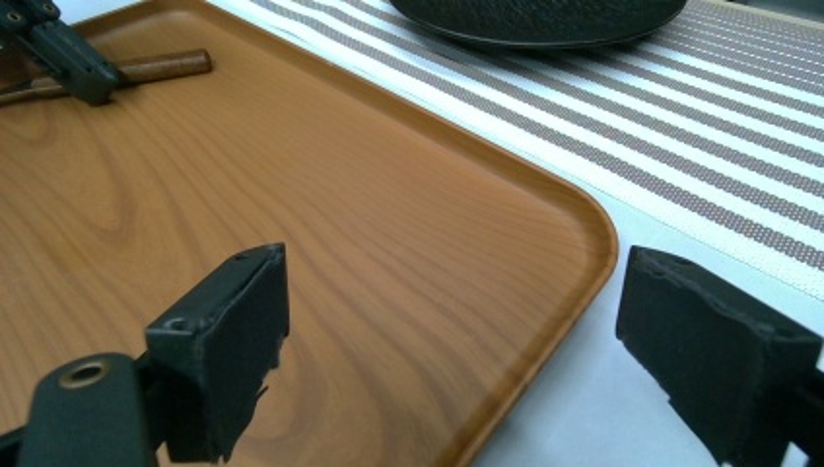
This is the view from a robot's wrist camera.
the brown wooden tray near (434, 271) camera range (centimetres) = 16.8
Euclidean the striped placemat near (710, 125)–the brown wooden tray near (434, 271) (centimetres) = 18.0
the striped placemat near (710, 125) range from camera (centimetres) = 22.7
